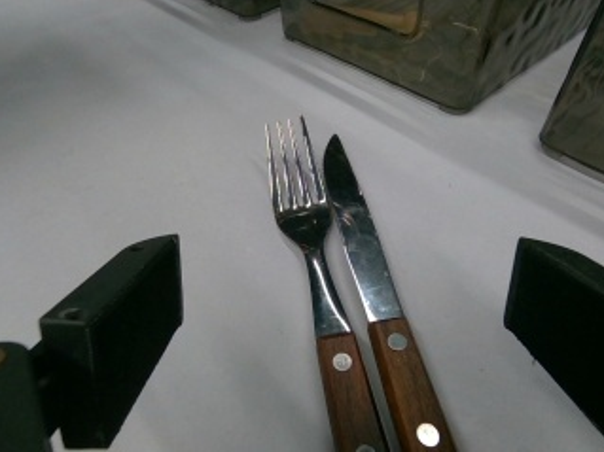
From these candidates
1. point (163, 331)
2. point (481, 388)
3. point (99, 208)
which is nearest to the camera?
point (163, 331)

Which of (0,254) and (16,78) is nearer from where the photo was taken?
(0,254)

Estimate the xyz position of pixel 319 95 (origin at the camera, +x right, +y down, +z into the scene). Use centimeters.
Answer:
(1.0, -7.6, 23.9)

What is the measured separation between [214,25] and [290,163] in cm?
17.9

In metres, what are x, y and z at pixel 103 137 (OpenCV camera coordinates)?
(-0.111, -0.050, 0.229)

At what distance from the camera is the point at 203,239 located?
0.571 feet

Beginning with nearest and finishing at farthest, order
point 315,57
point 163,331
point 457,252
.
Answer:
point 163,331, point 457,252, point 315,57

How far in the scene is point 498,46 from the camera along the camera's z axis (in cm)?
19.8

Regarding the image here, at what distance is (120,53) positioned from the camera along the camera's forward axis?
29.5 cm

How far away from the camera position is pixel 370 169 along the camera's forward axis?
0.194 meters

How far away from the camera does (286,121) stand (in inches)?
8.80

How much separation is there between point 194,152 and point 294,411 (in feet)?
0.459

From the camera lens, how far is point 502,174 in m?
0.184

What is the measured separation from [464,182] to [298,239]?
3.15 inches

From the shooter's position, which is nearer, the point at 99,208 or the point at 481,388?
the point at 481,388

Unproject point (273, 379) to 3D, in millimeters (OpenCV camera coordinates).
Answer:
(-9, 49, 132)

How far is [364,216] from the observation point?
0.169 m

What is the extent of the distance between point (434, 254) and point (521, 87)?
0.132m

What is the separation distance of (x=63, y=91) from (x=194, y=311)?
7.96 inches

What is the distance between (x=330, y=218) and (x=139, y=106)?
14.9cm

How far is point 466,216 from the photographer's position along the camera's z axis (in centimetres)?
17.0

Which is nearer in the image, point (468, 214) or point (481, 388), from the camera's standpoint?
point (481, 388)

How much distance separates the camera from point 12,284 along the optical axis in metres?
0.167
